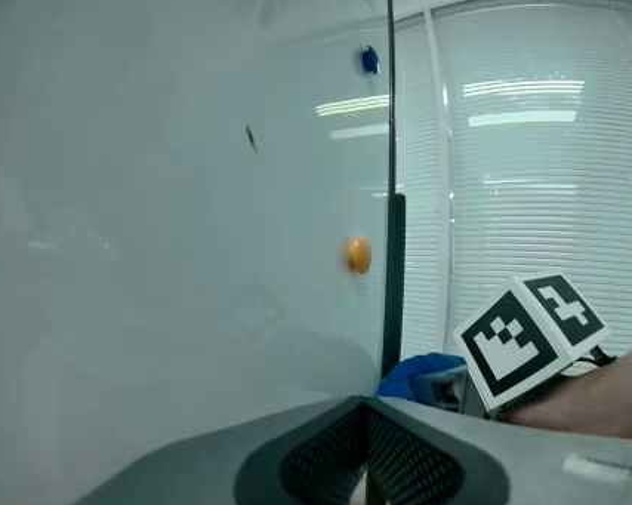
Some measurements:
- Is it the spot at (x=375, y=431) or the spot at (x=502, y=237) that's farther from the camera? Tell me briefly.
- The spot at (x=502, y=237), I'd say.
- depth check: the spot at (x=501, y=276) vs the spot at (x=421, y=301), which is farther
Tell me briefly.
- Looks like the spot at (x=421, y=301).
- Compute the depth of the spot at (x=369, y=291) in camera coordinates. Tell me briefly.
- I'd say 231 millimeters.
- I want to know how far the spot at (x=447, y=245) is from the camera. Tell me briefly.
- 722 millimeters.
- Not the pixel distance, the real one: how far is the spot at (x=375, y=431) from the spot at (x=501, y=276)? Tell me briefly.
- About 790 millimeters apart.
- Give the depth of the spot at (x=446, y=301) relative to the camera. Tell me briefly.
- 704 millimeters, roughly.
